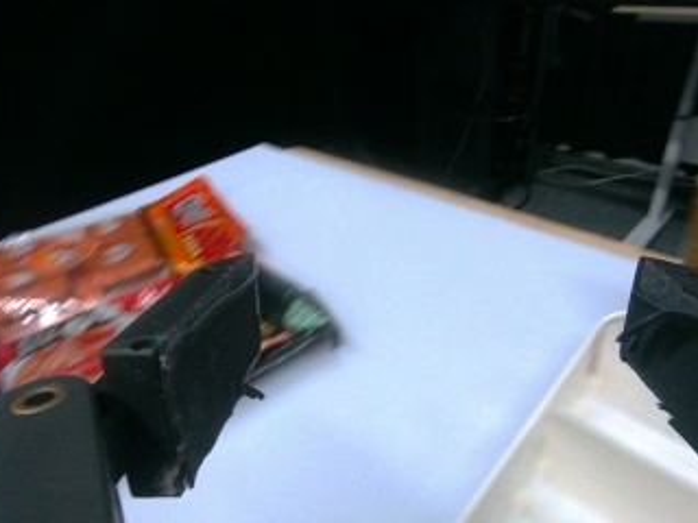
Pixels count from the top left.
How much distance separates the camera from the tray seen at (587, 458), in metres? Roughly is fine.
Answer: Approx. 0.22 m.
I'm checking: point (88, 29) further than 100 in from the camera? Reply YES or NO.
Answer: NO.
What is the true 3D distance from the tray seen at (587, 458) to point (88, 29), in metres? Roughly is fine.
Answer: Approx. 1.31 m.
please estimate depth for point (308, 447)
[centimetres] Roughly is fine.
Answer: Approx. 29 cm.
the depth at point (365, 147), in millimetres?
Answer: Approx. 1757 mm.
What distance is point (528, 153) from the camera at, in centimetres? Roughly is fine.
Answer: Approx. 169 cm.
